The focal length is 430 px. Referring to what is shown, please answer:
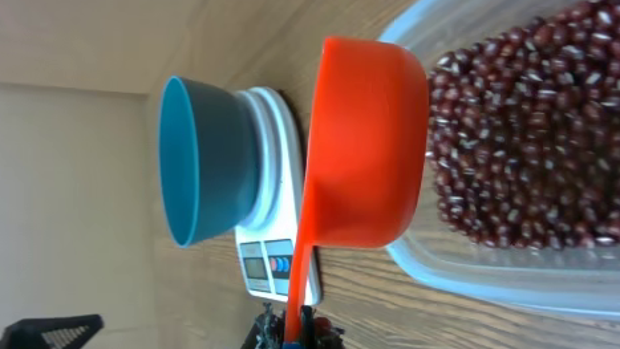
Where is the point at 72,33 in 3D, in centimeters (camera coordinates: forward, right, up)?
(75.9, -42.2, 25.0)

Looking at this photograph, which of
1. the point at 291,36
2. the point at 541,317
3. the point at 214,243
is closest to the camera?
the point at 541,317

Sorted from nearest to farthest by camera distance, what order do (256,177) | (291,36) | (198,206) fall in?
(198,206), (256,177), (291,36)

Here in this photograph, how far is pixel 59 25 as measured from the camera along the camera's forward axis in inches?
28.68

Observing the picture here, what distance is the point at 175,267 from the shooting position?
2.966ft

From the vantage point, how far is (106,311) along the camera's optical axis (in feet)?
3.595

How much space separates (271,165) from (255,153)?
0.018 meters

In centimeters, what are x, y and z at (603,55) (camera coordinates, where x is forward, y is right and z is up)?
(15.7, 10.7, 4.4)

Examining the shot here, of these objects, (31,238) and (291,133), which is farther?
(31,238)

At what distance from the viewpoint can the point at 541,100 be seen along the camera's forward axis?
0.174 m

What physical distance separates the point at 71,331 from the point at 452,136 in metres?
0.439

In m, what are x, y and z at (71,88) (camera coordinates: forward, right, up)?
(1.077, -0.603, 0.218)

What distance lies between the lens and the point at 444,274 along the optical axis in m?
0.168

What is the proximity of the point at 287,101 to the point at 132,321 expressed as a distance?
94.5 centimetres

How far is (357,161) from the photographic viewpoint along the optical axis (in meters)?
0.109

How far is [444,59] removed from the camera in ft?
0.646

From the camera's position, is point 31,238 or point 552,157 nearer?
point 552,157

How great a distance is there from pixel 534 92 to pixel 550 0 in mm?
35

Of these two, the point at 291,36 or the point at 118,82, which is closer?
the point at 291,36

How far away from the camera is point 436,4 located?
0.547 feet

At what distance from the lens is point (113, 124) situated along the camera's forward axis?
113.0cm

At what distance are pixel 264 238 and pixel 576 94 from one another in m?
0.325

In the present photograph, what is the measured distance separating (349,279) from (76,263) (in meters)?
0.968
